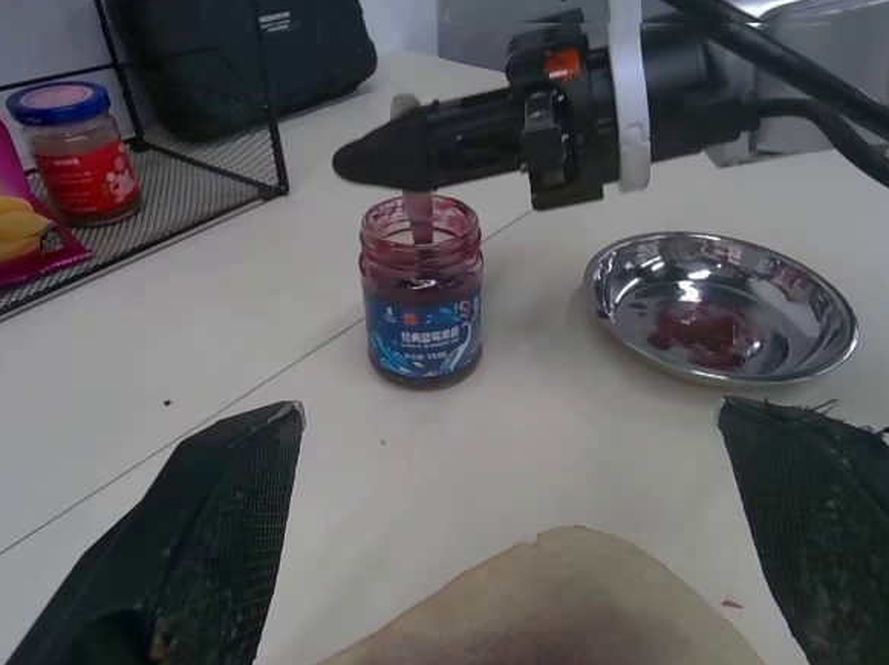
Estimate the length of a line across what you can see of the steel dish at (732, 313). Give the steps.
True size: about 13.6 cm
Opposite edges: (583, 276), (856, 344)
Apparent size = sqrt((856 - 583)^2 + (344 - 276)^2) = 281 px
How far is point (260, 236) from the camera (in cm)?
41.2
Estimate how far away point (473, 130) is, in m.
0.223
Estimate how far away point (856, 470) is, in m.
0.070
